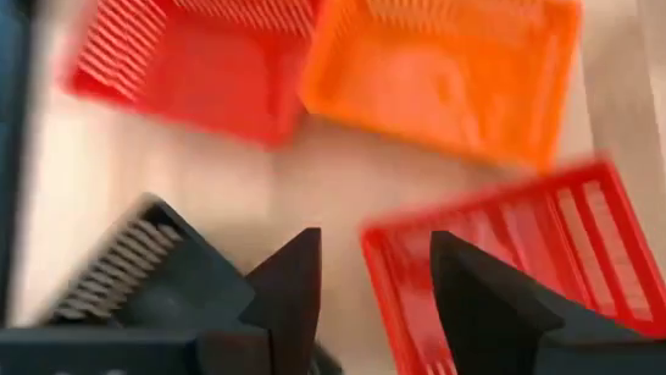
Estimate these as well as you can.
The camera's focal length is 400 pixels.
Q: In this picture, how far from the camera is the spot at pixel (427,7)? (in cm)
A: 27.9 cm or so.
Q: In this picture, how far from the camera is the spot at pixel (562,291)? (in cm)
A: 26.7 cm or so.
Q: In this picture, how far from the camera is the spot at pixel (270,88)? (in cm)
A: 29.9 cm or so.
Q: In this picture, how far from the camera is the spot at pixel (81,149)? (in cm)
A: 30.2 cm or so.
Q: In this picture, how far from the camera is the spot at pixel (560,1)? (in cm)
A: 23.5 cm or so.
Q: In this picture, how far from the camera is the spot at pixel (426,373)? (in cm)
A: 26.7 cm or so.
